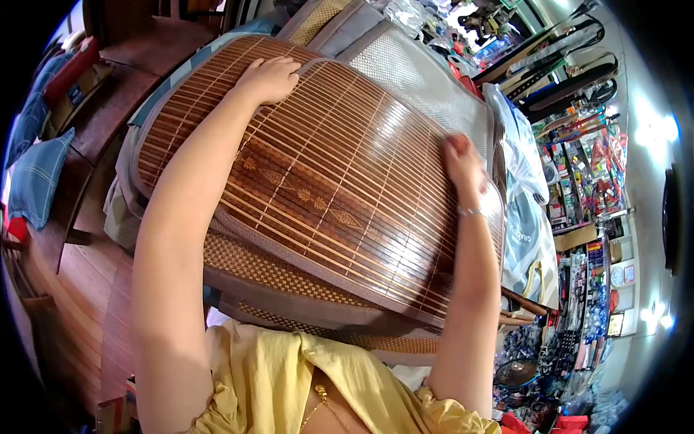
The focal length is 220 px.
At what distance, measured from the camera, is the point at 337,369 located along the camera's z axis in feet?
0.750

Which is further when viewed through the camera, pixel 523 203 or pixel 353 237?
pixel 523 203

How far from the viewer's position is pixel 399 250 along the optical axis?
1.031ft

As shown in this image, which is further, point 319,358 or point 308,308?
point 308,308

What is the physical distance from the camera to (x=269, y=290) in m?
0.284

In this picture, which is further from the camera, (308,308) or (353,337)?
(353,337)

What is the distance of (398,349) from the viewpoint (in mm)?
373

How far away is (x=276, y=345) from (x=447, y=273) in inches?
11.44

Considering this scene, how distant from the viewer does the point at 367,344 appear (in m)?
0.352

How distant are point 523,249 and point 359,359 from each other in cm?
64.9

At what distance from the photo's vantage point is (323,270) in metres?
0.273

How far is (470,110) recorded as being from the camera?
56.8cm

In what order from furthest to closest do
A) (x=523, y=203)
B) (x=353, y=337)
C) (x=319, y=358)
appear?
(x=523, y=203) → (x=353, y=337) → (x=319, y=358)

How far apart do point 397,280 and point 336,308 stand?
0.097m

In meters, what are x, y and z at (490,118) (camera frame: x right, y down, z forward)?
(0.521, -0.348, 0.584)

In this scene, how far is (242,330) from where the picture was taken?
296mm

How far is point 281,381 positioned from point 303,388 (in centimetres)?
2.7

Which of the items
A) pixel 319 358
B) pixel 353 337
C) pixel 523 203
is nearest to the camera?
pixel 319 358

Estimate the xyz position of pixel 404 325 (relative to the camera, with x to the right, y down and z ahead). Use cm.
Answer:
(10.8, 17.8, 33.3)

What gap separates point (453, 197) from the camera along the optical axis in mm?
394

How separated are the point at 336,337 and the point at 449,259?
0.769ft

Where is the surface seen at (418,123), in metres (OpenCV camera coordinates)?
(0.169, -0.207, 0.428)

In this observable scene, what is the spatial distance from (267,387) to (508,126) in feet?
3.060
